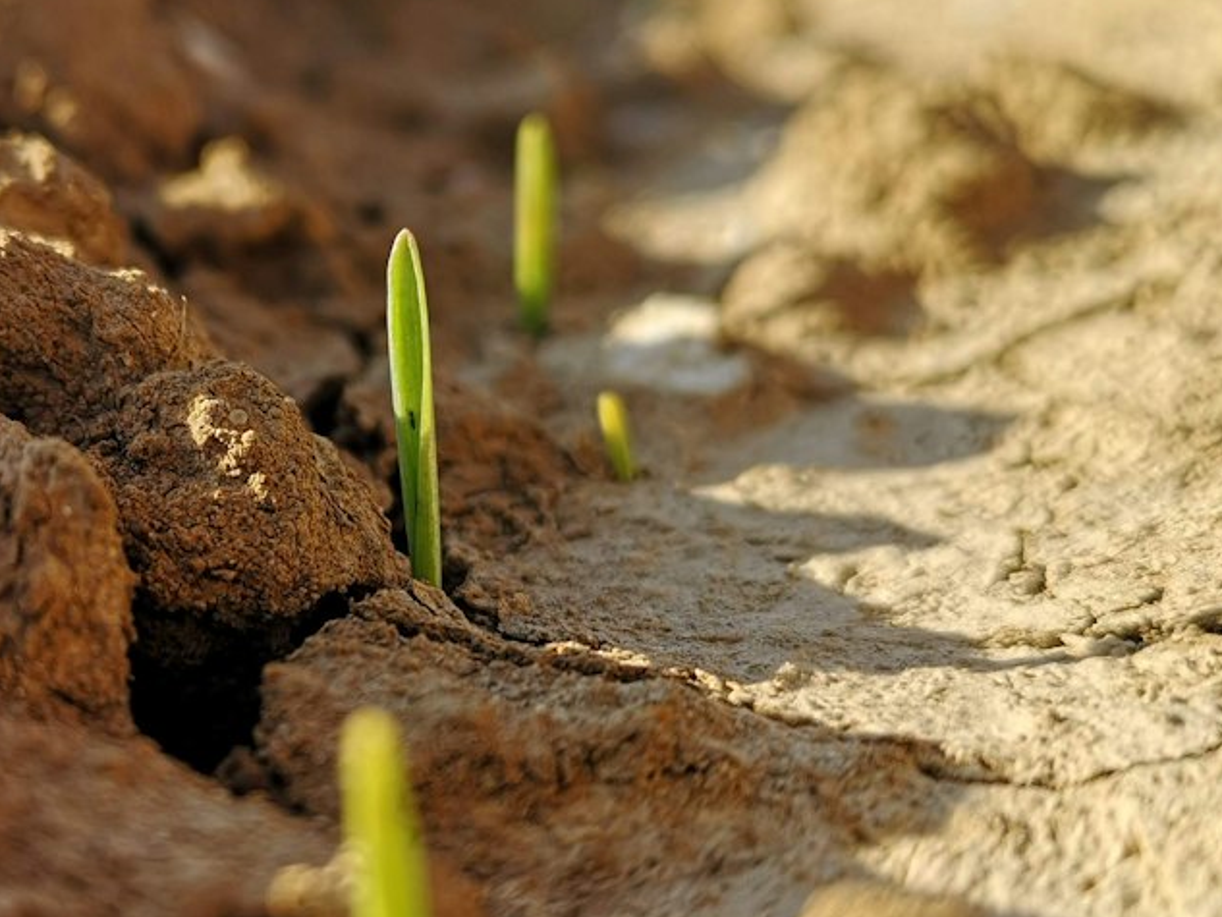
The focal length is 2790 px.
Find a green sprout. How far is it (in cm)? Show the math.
Pixel: (414, 406)
Opposite edges: (402, 232), (427, 582)
Size in pixels = √((427 - 402)² + (582 - 232)²) = 351 px
Real size ≈ 2.9 cm
Depth = focal length × real size / size in pixels = 2790 × 2.9 / 351 = 23.1 cm
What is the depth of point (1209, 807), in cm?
20.1
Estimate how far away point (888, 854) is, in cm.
20.2
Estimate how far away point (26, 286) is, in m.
0.240
